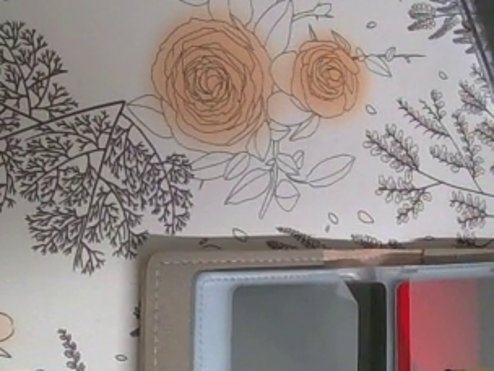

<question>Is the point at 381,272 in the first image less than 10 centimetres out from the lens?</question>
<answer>Nope</answer>
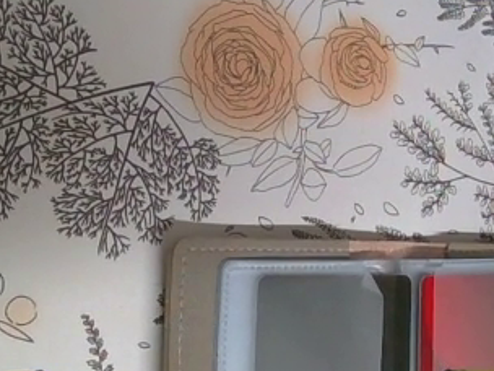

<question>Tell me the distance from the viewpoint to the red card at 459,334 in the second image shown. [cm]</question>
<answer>Approximately 20.9 centimetres</answer>
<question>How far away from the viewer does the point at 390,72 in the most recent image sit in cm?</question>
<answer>Approximately 21.3 centimetres</answer>
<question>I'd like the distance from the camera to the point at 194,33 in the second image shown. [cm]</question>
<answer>Approximately 17.9 centimetres</answer>
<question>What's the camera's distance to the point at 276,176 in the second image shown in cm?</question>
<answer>Approximately 19.0 centimetres</answer>
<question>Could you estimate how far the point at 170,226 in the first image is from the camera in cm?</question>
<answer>Approximately 18.1 centimetres</answer>
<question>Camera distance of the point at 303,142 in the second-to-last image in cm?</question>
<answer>Approximately 20.4 centimetres</answer>
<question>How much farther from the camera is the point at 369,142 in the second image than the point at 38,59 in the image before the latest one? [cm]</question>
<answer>4.1 centimetres</answer>
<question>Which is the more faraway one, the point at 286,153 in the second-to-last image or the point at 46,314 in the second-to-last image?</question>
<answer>The point at 286,153 in the second-to-last image</answer>
